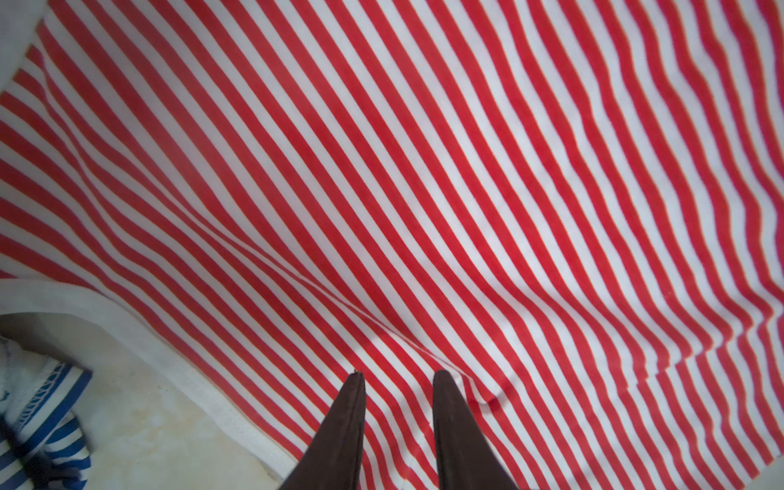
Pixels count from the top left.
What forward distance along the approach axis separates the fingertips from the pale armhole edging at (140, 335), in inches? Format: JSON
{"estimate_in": 1.3}

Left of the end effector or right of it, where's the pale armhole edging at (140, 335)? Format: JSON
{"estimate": "left"}

